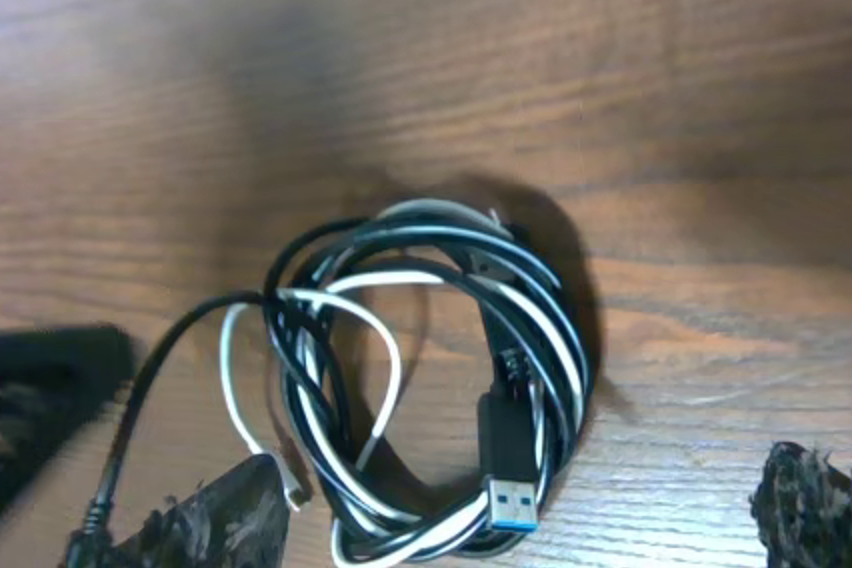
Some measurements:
Query: Can I get the width of the black USB plug (inches)? Return JSON.
Result: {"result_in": 0.6}
